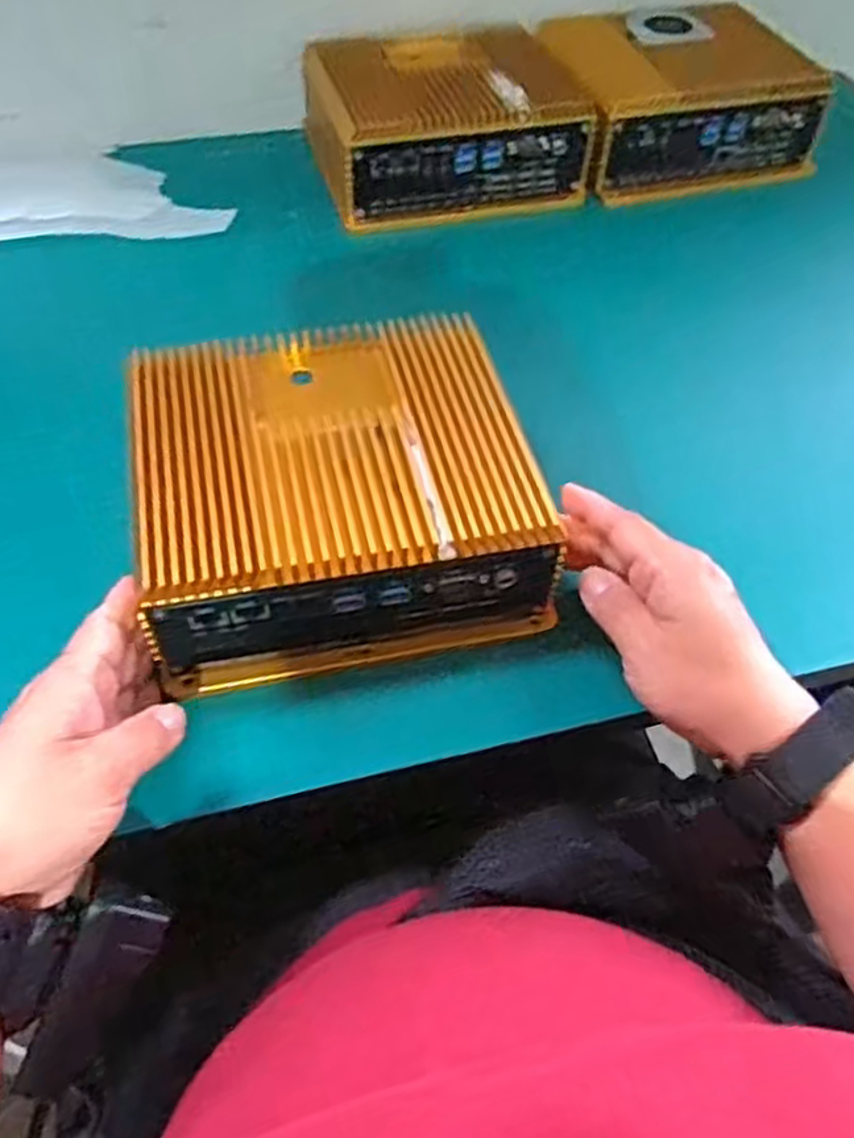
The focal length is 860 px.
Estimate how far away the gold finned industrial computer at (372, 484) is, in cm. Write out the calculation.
Opposite edges: (134, 563), (555, 505)
True span ≈ 20.8 cm
Span in pixels = √((555 − 134)² + (563 − 505)²) = 425 px
Distance from the camera = focal length × true span / span in pixels = 860 × 20.8 / 425 = 42.1 cm
